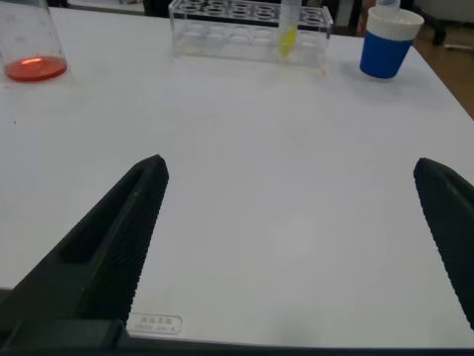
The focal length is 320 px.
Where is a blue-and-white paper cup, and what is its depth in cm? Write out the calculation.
Pixel: (393, 28)
Endpoints: (365, 39), (408, 46)
Apparent span = sqrt((408 - 365)**2 + (46 - 39)**2) = 44 px
Real span ~ 6.2 cm
Distance from the camera = focal length * real span / apparent span = 320 * 6.2 / 44 = 45.1 cm
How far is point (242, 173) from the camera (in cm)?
32.0
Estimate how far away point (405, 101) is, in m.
0.46
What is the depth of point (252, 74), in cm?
47.8
